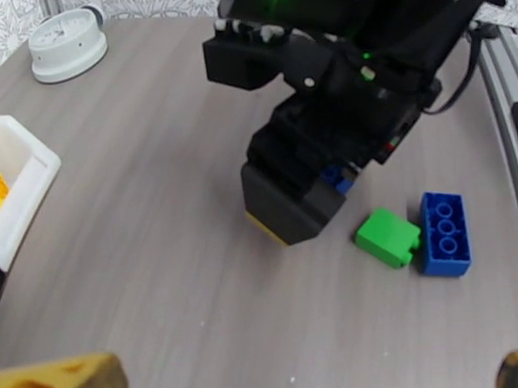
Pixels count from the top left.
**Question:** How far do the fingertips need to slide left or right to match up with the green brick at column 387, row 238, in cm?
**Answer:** right: 5.9

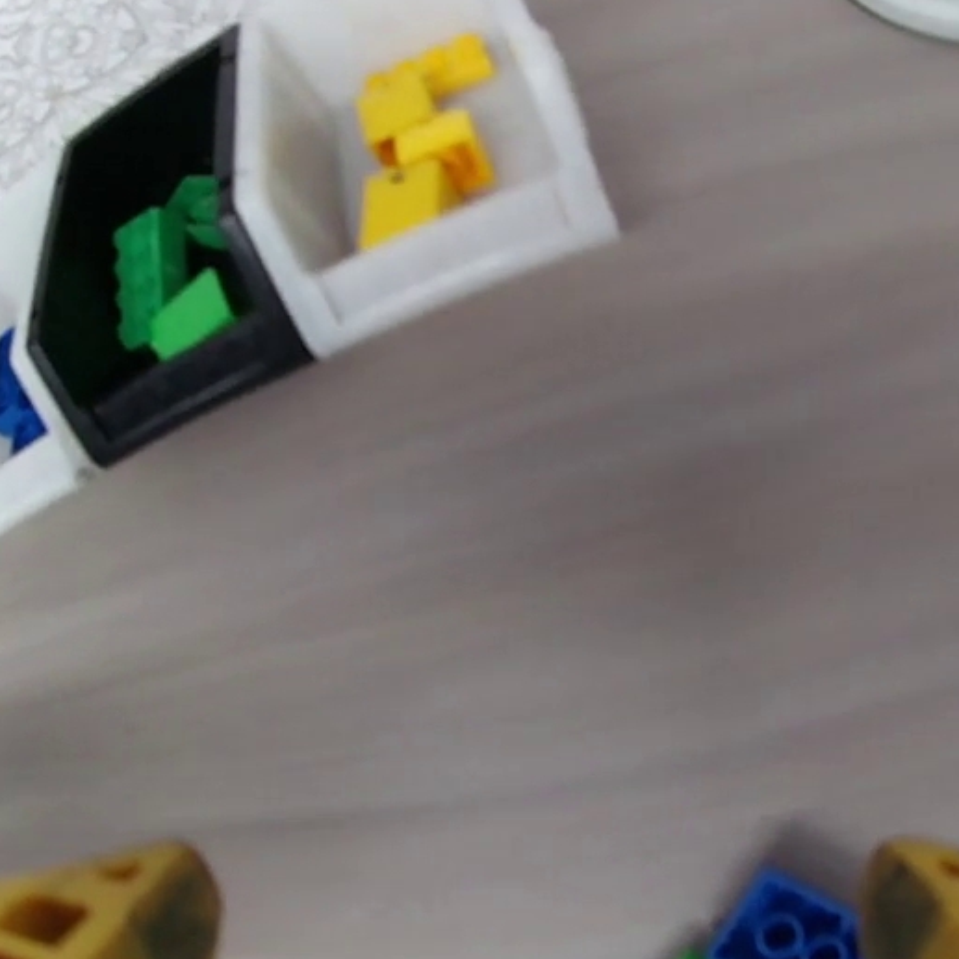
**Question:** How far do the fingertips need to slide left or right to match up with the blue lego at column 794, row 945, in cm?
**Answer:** right: 6.9

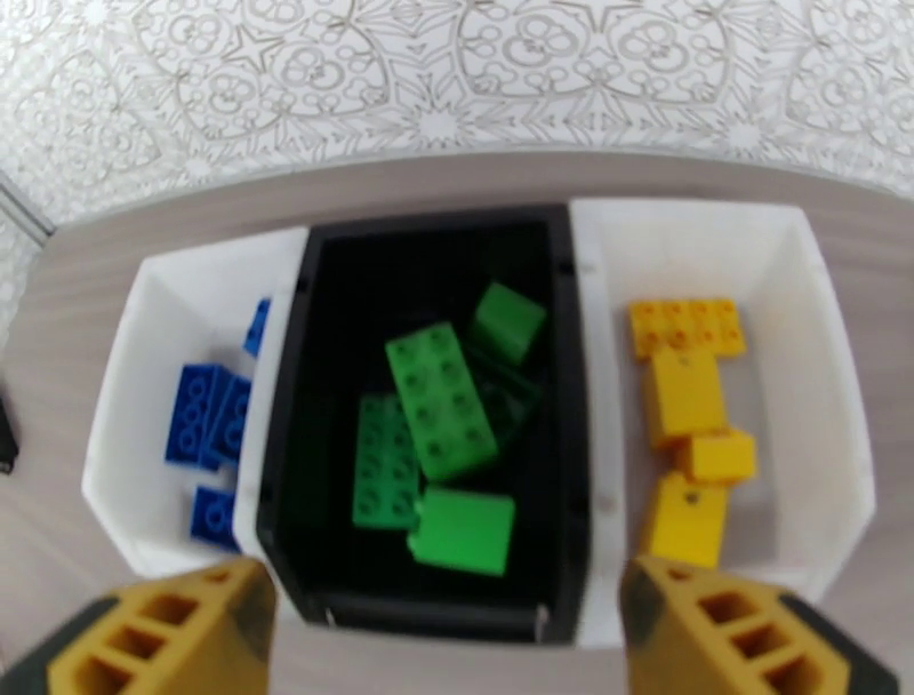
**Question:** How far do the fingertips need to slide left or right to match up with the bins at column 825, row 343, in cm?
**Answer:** right: 15.5

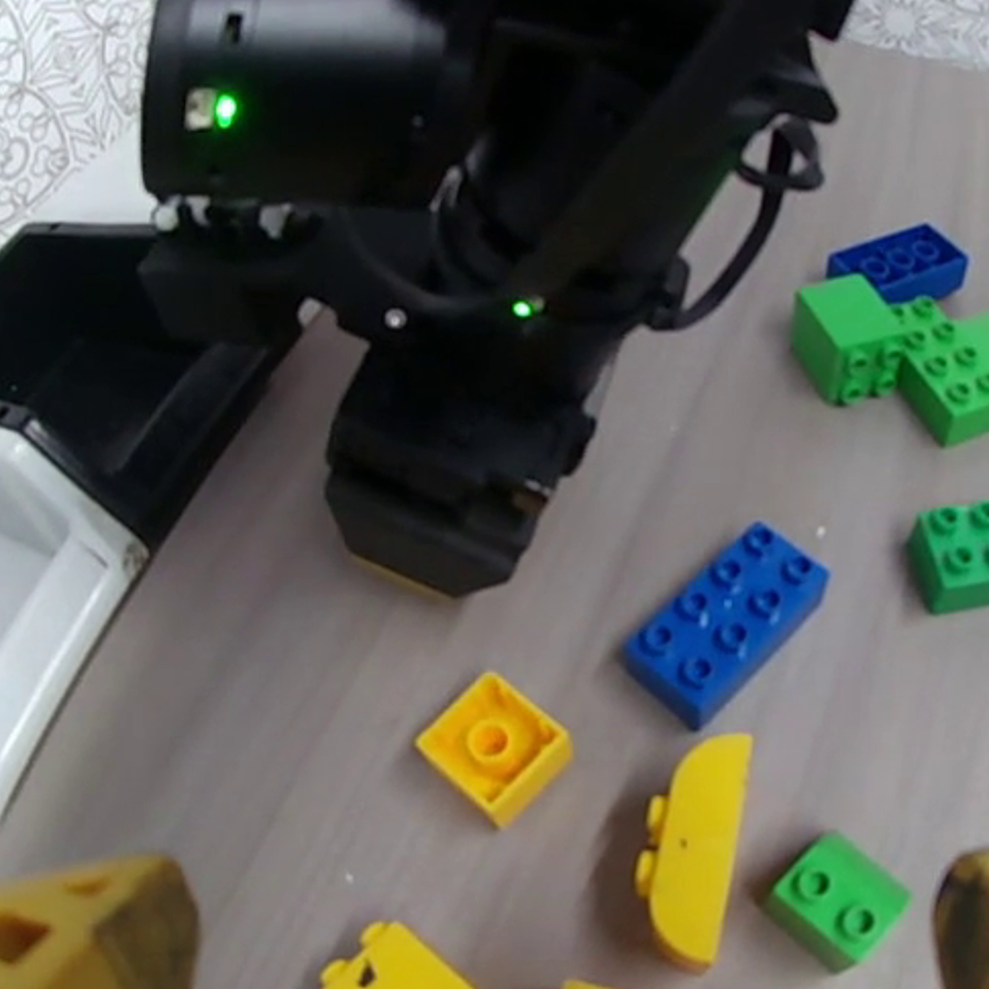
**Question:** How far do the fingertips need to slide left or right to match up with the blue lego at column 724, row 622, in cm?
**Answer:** right: 5.1

